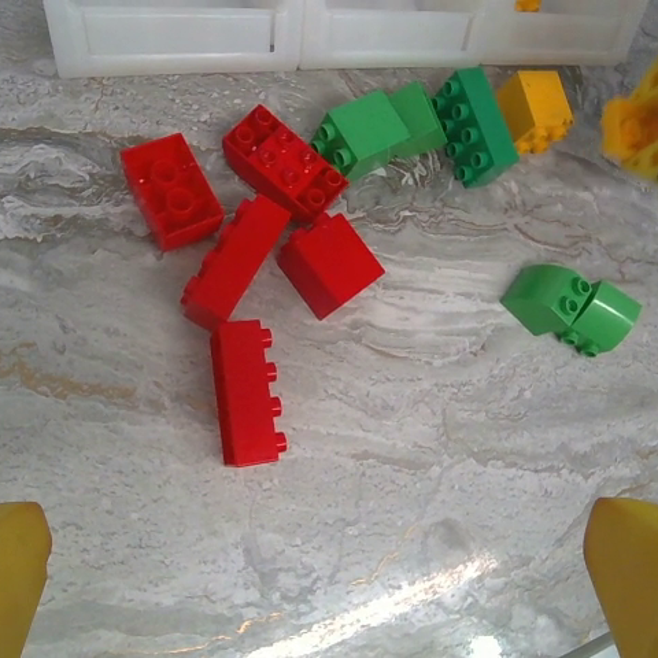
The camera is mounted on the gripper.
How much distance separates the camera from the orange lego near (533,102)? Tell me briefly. Maybe 328 mm.
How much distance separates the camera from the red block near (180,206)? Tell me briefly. Maybe 258 mm.
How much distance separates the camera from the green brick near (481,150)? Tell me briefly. Maybe 313 mm.
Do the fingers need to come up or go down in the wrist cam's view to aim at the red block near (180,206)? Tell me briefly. Up in the wrist-cam view.
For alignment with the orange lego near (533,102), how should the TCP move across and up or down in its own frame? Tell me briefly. Approximately 135 mm right and 57 mm up.
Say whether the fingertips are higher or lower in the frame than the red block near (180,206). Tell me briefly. In the frame, the fingertips appear lower than the red block near (180,206).
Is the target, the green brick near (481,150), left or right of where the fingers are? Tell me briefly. right
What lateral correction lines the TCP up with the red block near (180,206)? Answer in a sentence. That's 64 mm left.
